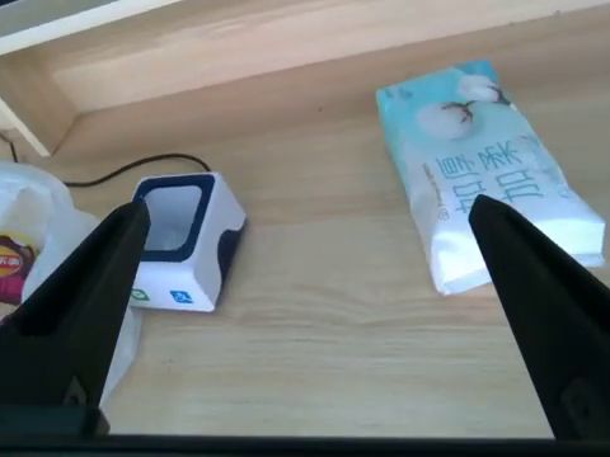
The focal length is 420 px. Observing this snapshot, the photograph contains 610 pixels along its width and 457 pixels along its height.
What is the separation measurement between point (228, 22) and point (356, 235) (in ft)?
1.184

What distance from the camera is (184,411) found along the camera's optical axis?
0.307 metres

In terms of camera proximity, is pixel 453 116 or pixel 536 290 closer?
pixel 536 290

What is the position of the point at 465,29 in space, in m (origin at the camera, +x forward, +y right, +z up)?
(0.526, 0.199, 0.247)

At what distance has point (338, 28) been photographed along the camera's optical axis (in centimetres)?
53.8

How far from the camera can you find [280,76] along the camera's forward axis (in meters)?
0.591

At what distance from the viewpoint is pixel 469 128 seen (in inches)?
13.07

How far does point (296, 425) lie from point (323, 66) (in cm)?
46.7

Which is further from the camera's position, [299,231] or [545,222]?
[299,231]

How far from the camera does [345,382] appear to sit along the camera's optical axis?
0.294 metres

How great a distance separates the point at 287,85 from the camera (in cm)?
56.8

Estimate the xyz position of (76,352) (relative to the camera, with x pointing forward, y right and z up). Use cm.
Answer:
(7.5, -4.3, -2.3)

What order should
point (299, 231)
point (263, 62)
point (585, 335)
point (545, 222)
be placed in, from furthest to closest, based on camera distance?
point (263, 62) > point (299, 231) > point (545, 222) > point (585, 335)

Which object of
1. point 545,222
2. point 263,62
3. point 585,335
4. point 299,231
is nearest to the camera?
point 585,335

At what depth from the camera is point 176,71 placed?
60.7 cm

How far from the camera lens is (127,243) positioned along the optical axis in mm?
101

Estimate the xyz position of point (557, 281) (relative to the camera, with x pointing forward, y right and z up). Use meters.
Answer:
(0.091, 0.053, -0.011)

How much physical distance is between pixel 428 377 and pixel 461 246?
0.090m

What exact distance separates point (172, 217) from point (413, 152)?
20.6 cm

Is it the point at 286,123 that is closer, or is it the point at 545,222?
the point at 545,222

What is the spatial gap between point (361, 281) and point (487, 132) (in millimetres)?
150

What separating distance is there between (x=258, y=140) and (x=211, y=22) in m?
0.186

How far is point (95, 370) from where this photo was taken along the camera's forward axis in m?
0.084
